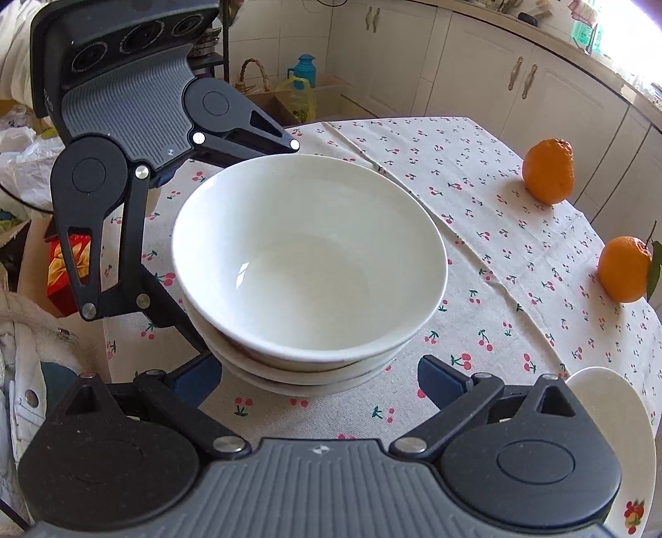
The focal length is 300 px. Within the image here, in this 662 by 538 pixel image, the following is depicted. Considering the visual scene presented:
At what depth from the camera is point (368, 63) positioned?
1.288m

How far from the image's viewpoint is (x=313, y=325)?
0.439ft

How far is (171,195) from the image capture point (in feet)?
0.855

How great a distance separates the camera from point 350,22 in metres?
1.213

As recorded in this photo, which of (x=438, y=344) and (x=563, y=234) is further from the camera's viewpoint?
(x=563, y=234)

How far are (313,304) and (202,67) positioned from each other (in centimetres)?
141.8

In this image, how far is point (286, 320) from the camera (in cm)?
13.3

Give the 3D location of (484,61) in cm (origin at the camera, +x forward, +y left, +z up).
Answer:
(78.2, -59.6, 80.7)

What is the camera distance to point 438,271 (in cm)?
11.3

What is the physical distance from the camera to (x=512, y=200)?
12.74 inches

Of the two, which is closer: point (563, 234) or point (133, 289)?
point (133, 289)

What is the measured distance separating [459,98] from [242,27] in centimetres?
115.4

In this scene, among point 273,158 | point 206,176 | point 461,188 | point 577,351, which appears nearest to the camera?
point 273,158

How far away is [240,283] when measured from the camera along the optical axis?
0.443 ft

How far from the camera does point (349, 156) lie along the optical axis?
0.318 m

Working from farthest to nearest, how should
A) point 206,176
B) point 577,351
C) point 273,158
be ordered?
point 206,176 → point 577,351 → point 273,158

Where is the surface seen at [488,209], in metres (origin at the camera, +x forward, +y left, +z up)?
(0.299, -0.186, 0.083)

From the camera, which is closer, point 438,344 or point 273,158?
point 273,158

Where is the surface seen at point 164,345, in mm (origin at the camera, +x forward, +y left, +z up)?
(177, 100, -39)

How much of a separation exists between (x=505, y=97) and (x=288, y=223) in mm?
1124

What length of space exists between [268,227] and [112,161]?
0.087 meters

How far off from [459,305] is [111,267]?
273mm

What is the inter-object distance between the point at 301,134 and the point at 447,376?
1.082 feet
